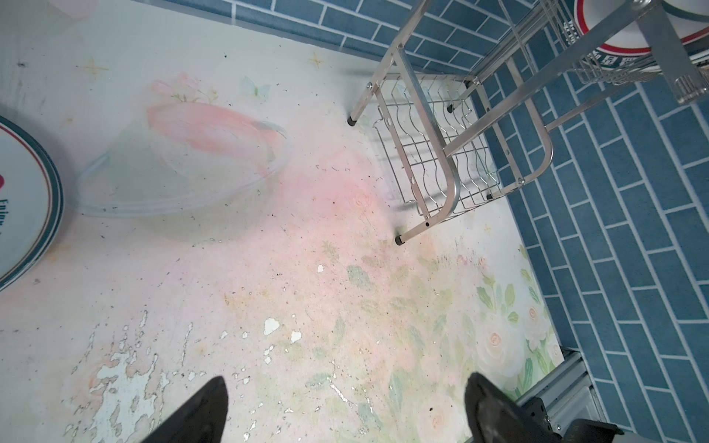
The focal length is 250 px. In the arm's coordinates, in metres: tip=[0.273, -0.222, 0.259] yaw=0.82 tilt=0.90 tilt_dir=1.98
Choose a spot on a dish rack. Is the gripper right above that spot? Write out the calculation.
Dish rack: at (444, 170)
Where the gripper would land: (255, 343)
Gap right in the picture ~ 0.186 m
Gap up in the picture ~ 0.194 m
Picture right, in the arm's axes = (cos(yaw), sin(yaw)) = (cos(0.82), sin(0.82)) = (0.682, 0.731)
Picture up, in the arm's axes = (-sin(yaw), cos(yaw)) = (-0.731, 0.682)
Move = gap right * picture right + gap up * picture up = 0.186 * (0.682, 0.731) + 0.194 * (-0.731, 0.682) = (-0.015, 0.268) m
New position = tip + move = (0.273, -0.222) + (-0.015, 0.268) = (0.258, 0.046) m
Length of the move = sqrt((-0.015)**2 + 0.268**2) = 0.268 m
Lined up (within 0.02 m)? 0.268 >= 0.02, so no
